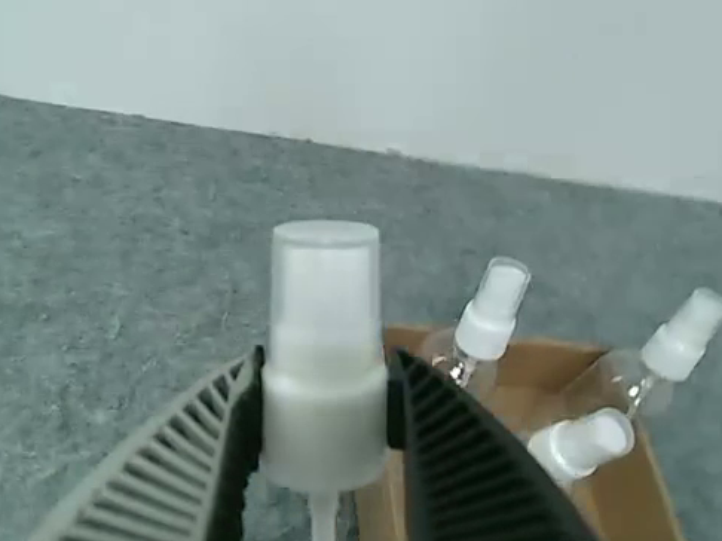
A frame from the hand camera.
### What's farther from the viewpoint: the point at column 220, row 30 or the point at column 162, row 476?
Looks like the point at column 220, row 30.

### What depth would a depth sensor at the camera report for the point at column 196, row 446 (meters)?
0.102 metres from the camera.

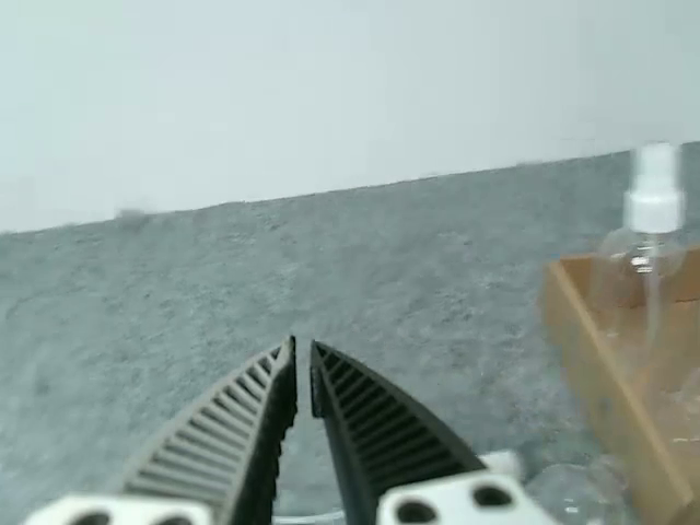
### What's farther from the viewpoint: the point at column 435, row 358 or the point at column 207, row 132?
Looks like the point at column 207, row 132.

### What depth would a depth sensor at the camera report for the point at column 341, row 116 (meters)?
0.446 metres from the camera.

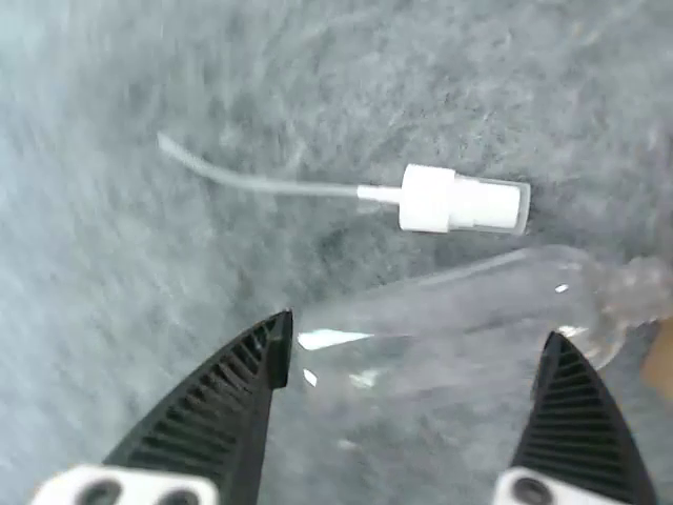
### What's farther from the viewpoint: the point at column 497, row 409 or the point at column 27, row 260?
Looks like the point at column 27, row 260.

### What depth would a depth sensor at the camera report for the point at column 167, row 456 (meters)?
0.084 metres from the camera.

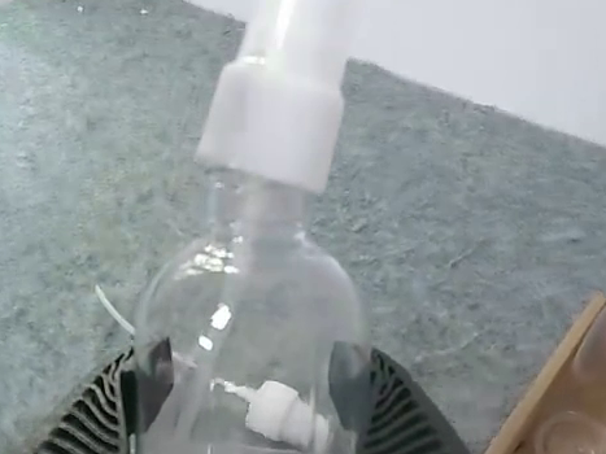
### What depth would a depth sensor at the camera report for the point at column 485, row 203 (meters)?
0.359 metres from the camera.

